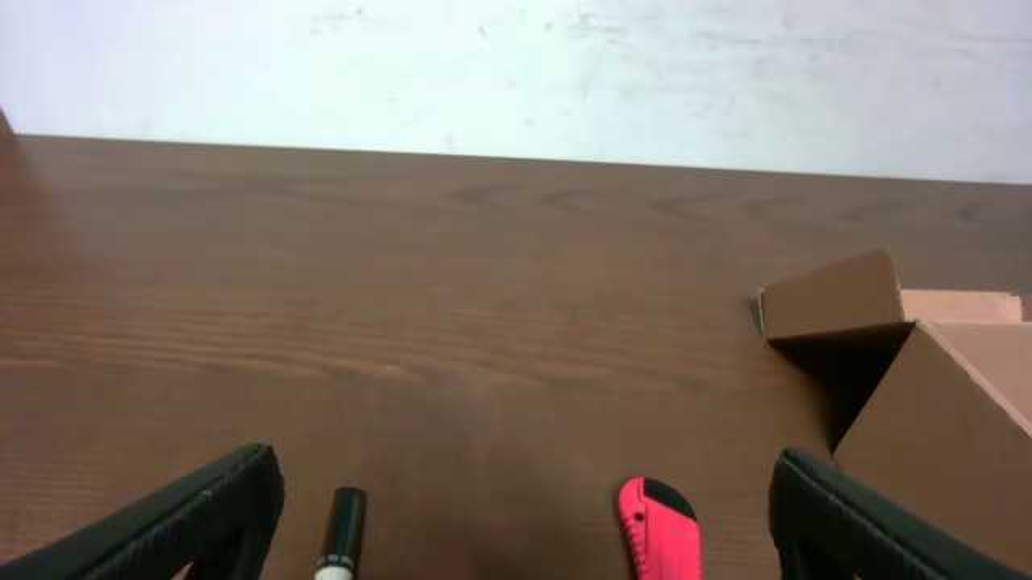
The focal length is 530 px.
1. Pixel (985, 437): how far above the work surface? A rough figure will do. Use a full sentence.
Pixel (985, 437) is 0.09 metres above the work surface.
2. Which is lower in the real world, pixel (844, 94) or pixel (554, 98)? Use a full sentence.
The one that's lower is pixel (554, 98).
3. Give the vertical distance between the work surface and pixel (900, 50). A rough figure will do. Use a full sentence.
Pixel (900, 50) is 0.14 metres above the work surface.
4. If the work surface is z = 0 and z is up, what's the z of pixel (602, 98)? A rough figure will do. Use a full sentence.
Measured up from the work surface, pixel (602, 98) is at 0.08 metres.
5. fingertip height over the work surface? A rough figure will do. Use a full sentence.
The fingertips are 0.16 metres off the work surface.
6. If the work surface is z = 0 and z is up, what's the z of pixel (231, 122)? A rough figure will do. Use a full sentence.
Measured up from the work surface, pixel (231, 122) is at 0.03 metres.
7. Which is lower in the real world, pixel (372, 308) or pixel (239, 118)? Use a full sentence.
The one that's lower is pixel (372, 308).
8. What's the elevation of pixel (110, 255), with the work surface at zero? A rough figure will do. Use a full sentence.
Relative to the work surface, the height of pixel (110, 255) is 0.00 metres.
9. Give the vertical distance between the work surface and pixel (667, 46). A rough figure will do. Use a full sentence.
Measured up from the work surface, pixel (667, 46) is at 0.13 metres.
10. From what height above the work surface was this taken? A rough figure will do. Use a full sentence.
The lens's height over the work surface is 0.24 metres.
